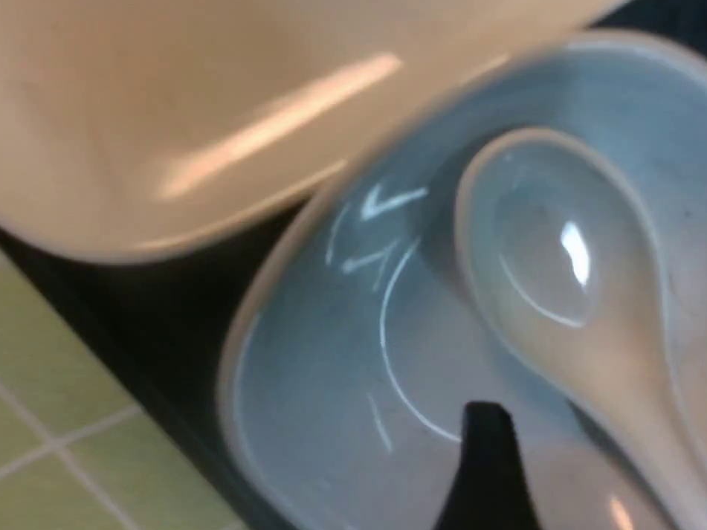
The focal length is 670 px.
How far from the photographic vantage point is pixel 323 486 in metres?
0.169

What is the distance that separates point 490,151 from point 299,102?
4.1 centimetres

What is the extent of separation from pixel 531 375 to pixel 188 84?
106mm

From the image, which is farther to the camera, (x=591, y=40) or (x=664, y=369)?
(x=664, y=369)

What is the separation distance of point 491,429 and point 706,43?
0.097 meters

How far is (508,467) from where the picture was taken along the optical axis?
0.308 feet

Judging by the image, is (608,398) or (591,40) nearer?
(591,40)

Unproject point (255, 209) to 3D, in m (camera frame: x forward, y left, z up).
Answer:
(0.135, 0.019, 0.011)

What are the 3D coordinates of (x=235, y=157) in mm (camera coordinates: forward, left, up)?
(139, 24, 22)

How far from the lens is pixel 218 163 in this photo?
0.458 ft

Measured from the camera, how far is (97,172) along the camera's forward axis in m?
0.140

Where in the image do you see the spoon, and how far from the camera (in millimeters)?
(562, 271), 159 millimeters

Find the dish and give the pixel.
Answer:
(324, 383)

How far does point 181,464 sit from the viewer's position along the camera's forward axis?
17.9 cm

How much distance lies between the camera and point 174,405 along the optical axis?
0.167m

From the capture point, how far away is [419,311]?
6.47 inches

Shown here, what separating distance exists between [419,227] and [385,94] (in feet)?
0.110

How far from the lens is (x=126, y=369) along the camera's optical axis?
6.37 inches
